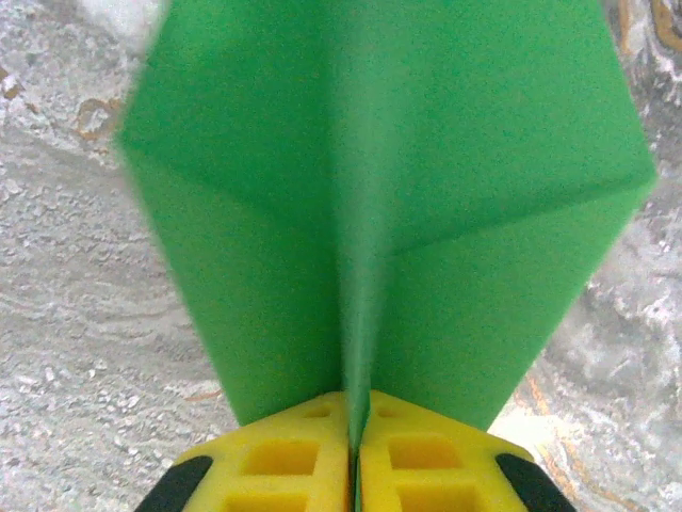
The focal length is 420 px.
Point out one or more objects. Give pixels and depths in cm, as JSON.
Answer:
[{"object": "matte paper plane", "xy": [458, 160], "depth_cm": 9.5}]

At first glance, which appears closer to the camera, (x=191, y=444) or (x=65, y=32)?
(x=65, y=32)

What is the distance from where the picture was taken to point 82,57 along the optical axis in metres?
0.091

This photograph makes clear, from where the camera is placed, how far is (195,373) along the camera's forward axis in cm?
10.6

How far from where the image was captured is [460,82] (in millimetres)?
91

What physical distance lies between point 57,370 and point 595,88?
0.147m

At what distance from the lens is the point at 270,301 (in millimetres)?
99

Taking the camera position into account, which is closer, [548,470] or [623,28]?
[623,28]

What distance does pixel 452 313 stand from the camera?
3.91 inches

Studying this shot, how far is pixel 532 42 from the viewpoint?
89 mm

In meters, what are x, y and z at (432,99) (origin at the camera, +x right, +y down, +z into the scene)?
(0.019, -0.035, 0.092)

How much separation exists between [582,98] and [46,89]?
0.120 metres

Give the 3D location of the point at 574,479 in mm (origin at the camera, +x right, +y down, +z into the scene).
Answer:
(62, 60, 112)

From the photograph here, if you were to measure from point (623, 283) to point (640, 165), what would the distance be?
0.028m

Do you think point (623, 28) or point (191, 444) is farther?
point (191, 444)

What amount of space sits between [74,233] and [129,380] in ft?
0.129

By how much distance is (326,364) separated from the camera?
10.2 centimetres

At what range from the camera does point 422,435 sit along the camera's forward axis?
7.0 centimetres
